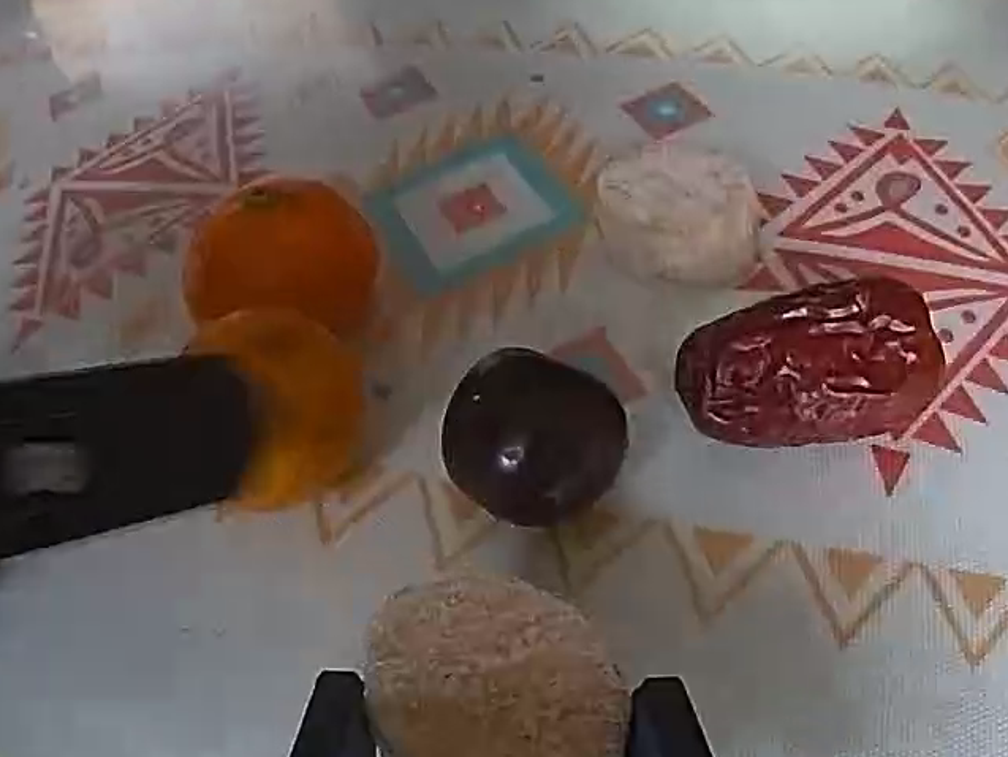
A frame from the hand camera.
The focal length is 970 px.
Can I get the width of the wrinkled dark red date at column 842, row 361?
0.024 m.
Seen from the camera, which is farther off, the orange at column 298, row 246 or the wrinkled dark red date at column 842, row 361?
The orange.
